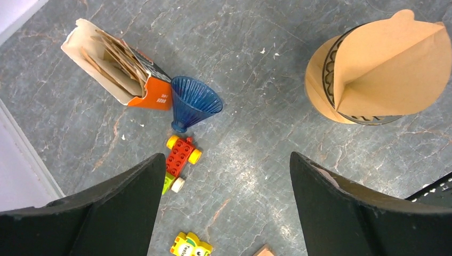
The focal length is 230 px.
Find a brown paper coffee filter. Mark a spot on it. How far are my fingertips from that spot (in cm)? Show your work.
Where the fingertips would meet: at (226, 157), depth ≈ 14.9 cm
Brown paper coffee filter: at (393, 65), depth ≈ 25.9 cm
Ahead = object depth − fingertip depth = 25.9 − 14.9 = 11.0 cm
Right of the fingertips ≈ 18.7 cm
Down from the fingertips ≈ -9.0 cm
Distance = √(ahead² + right² + down²) = √(11.0² + 18.7² + (-9.0)²) = 23.5 cm
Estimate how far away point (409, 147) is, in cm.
38.5
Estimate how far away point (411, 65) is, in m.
0.24
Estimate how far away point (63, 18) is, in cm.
46.3
